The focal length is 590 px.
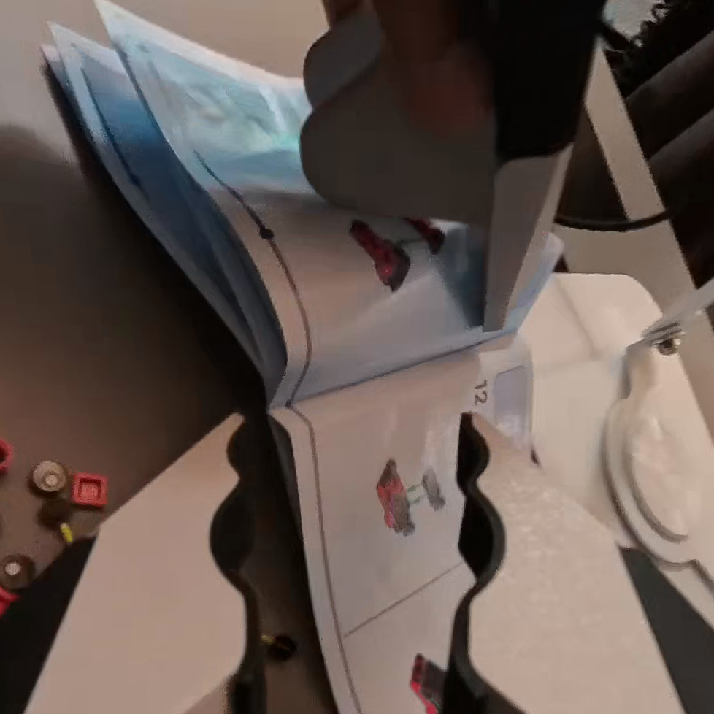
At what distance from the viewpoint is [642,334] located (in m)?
0.316

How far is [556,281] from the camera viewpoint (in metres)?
0.307

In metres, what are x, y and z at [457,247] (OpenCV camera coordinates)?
(0.028, -0.028, 0.172)

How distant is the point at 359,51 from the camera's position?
0.167m

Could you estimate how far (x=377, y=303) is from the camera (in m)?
0.155

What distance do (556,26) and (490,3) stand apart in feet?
0.041

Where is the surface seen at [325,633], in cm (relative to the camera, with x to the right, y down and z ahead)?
(-0.9, 7.9, 15.4)

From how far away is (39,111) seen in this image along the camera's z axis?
181 millimetres

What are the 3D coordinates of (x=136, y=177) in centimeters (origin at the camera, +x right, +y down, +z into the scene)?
(-6.2, -4.7, 17.9)

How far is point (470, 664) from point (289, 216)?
0.117 meters

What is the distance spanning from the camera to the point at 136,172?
0.588 feet

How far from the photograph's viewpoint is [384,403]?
0.562 ft

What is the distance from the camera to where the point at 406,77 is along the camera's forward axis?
4.94 inches

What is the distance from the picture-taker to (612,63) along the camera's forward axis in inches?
79.60
